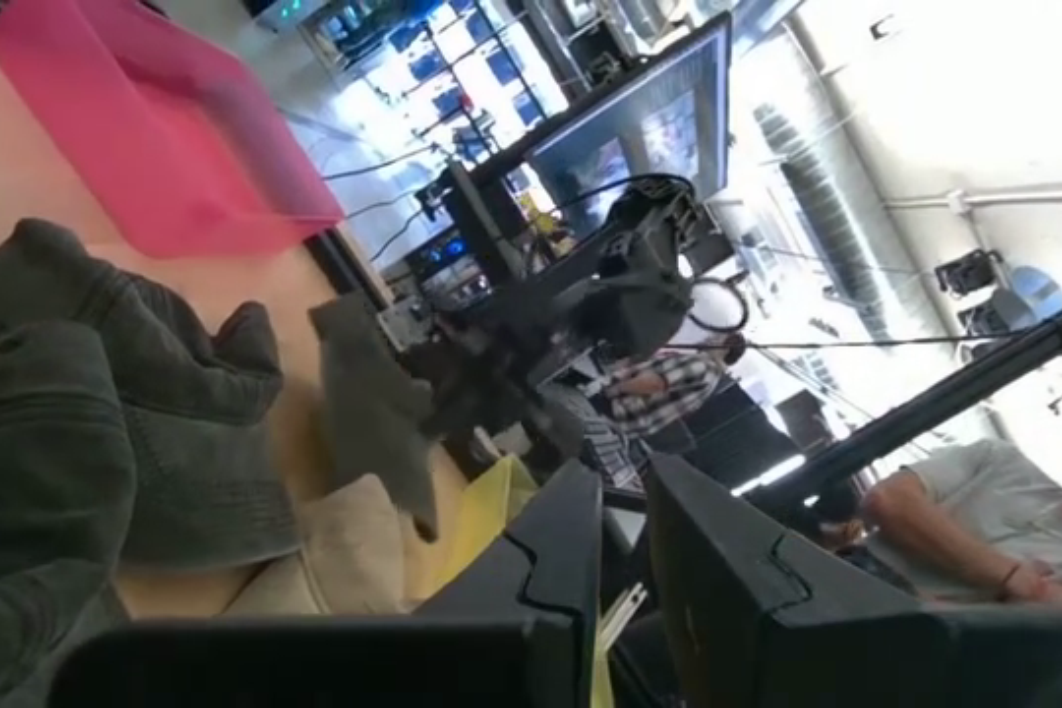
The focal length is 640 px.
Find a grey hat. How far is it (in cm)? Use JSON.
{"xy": [195, 380], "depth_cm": 32.3}
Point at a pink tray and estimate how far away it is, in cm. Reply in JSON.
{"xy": [122, 79], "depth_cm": 40.1}
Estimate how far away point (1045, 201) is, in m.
3.21
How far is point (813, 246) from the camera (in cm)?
467.9
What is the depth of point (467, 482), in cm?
74.9
